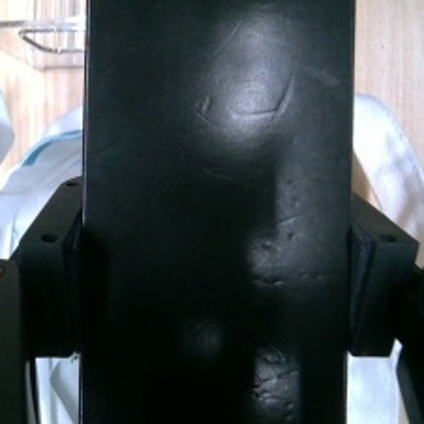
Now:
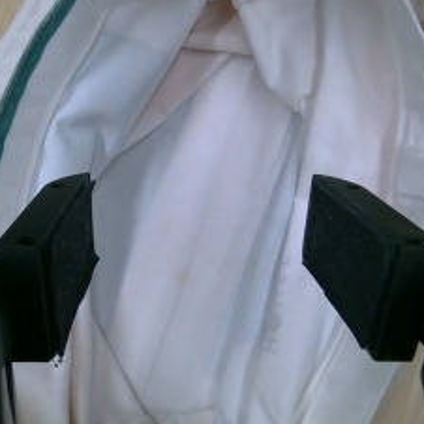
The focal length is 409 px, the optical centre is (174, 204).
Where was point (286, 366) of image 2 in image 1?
out of view
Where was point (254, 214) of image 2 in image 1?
hidden
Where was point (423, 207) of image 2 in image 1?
hidden
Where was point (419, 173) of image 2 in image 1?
hidden
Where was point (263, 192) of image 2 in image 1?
hidden
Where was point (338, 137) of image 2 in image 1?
hidden
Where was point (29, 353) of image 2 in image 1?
on the gripper
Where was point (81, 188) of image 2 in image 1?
on the gripper
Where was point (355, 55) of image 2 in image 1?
hidden
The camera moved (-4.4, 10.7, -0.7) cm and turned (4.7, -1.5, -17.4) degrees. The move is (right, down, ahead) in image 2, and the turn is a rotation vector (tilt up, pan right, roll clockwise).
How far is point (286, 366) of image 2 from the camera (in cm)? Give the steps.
Same point in image 1: out of view, so can't triangulate
Estimated depth ≈ 20.6 cm
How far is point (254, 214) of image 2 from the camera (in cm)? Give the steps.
Same point in image 1: hidden, so can't triangulate
Estimated depth ≈ 25.0 cm
